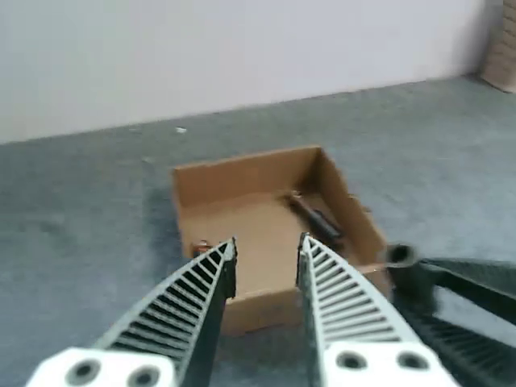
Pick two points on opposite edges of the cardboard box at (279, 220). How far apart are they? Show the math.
Real size: about 16.4 cm
Edges: (267, 152), (297, 322)
Apparent size = sqrt((297 - 267)^2 + (322 - 152)^2) = 173 px
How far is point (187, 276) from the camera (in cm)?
10.9
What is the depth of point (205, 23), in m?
0.43
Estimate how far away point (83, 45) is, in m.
0.41
